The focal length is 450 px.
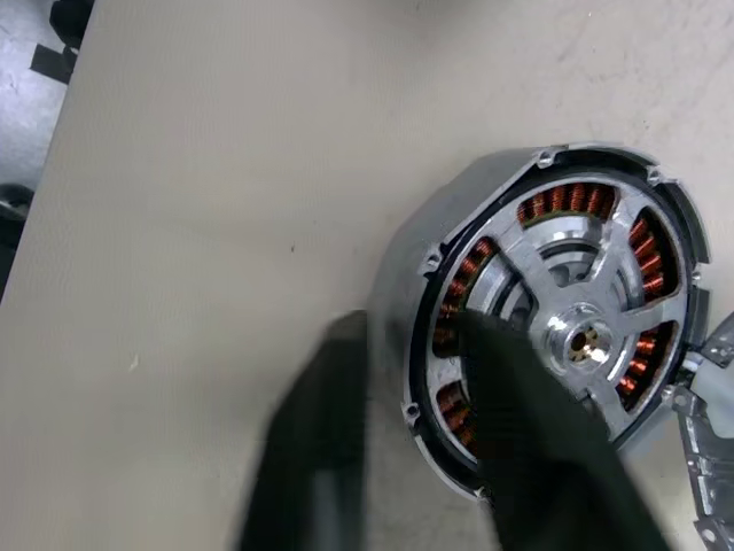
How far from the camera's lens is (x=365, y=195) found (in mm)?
114

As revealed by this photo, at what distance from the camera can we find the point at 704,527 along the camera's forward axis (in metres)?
0.127

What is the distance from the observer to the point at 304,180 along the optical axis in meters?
0.108

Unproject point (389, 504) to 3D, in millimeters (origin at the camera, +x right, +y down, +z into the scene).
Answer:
(8, 67, 136)

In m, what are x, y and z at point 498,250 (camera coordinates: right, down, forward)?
(0.029, -0.006, 0.097)

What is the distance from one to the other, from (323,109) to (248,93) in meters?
0.017

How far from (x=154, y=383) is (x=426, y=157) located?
8.7cm

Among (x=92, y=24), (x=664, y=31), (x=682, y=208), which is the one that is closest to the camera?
(x=92, y=24)

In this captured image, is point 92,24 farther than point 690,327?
No

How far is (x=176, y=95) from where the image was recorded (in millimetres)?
95

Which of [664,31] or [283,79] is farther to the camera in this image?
[664,31]

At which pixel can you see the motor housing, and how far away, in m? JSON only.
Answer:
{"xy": [423, 273], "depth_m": 0.096}

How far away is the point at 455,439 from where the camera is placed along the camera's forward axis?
0.102m

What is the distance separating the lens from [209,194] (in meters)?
0.101

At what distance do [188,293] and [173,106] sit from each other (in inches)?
1.61

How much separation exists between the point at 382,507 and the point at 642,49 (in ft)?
0.519

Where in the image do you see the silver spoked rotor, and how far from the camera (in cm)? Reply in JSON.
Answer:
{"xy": [585, 334], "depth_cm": 10.3}

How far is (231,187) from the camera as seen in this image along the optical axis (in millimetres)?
102

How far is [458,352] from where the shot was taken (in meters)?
0.099
